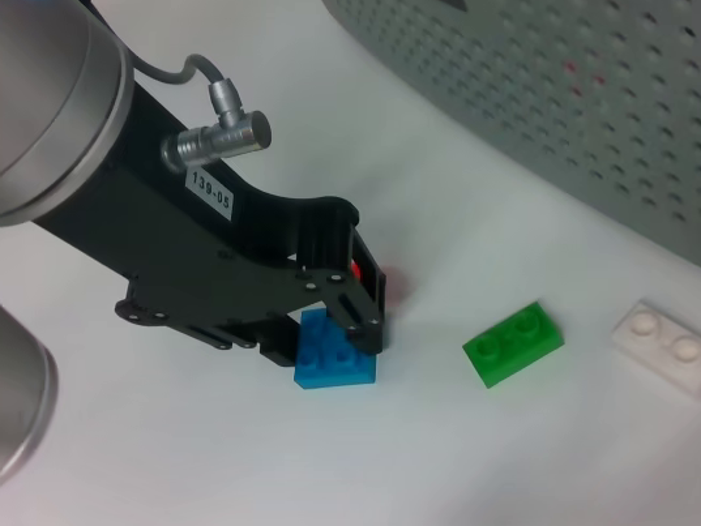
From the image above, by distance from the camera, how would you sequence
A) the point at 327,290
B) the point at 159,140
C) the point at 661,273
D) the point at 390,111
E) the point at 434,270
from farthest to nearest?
the point at 390,111 → the point at 434,270 → the point at 661,273 → the point at 327,290 → the point at 159,140

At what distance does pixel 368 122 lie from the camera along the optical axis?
0.368 meters

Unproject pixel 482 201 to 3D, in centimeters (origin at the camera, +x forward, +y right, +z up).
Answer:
(31.9, 5.3, 2.5)

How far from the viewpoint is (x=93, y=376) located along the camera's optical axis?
364 mm

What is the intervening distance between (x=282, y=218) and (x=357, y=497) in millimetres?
110

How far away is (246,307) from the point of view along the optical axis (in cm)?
24.8

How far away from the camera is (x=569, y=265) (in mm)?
290

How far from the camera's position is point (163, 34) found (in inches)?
18.66

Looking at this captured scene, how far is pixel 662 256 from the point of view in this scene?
0.276 metres

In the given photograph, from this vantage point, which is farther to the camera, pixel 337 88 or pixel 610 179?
pixel 337 88

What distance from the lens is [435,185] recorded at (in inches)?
13.13

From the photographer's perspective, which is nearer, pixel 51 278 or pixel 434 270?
pixel 434 270

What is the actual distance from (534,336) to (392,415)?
0.060 meters

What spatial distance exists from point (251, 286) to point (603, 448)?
0.405ft

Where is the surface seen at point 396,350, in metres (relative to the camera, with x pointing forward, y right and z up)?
(0.303, 0.018, -0.034)

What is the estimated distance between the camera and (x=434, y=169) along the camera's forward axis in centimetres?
33.8

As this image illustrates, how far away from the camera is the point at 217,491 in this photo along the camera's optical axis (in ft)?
1.006

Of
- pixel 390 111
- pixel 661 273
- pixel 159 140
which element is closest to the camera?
pixel 159 140

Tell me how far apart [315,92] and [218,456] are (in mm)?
183

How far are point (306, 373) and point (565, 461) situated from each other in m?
0.098

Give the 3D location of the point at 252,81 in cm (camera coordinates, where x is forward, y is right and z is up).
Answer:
(41.8, -5.2, 9.6)

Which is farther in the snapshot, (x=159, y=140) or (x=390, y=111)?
(x=390, y=111)

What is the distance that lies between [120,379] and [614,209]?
0.222m
